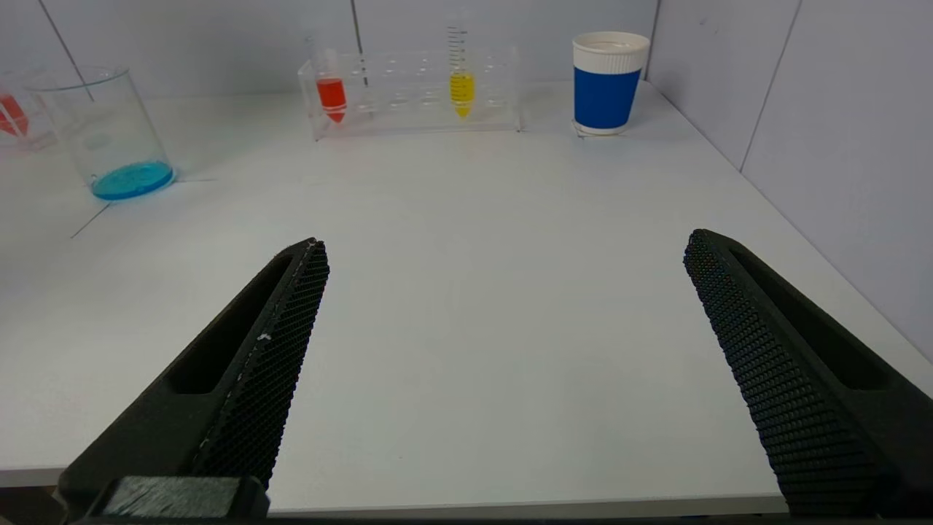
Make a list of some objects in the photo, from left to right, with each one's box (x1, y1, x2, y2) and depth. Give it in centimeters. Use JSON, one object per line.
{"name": "clear cup", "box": [27, 66, 175, 201], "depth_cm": 39.8}
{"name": "clear plastic tube rack", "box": [298, 48, 522, 141], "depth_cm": 58.8}
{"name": "red liquid tube", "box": [316, 48, 347, 123], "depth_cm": 52.0}
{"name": "yellow liquid tube", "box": [450, 71, 475, 119], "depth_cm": 51.5}
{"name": "blue and white cup", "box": [573, 31, 650, 135], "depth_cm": 46.7}

